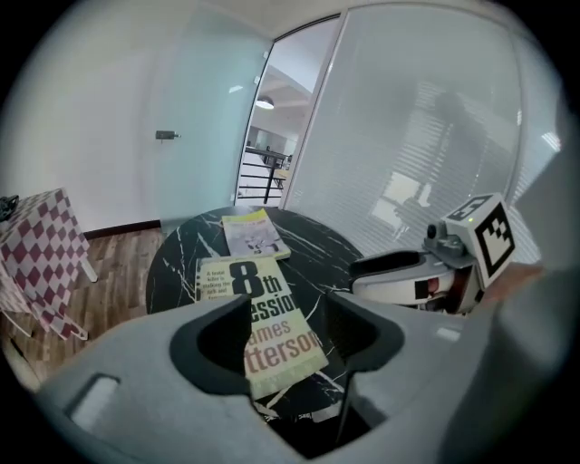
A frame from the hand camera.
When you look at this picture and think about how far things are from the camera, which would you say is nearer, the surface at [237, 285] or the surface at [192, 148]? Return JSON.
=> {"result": "surface at [237, 285]"}
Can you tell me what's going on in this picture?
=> A gripper is held over a round dark table with books on it, in a room with a wooden floor and glass partitions, while a second device with a black-and-white square marker is at the right.
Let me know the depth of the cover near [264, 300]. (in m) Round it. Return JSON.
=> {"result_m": 0.22}
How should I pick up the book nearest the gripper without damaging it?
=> Grip it gently, without bending the cover or pages.
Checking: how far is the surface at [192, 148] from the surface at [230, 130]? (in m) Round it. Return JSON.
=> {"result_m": 0.47}
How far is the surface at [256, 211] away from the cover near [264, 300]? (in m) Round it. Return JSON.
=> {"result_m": 0.45}
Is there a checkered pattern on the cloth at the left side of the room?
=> Yes, it's checkered.
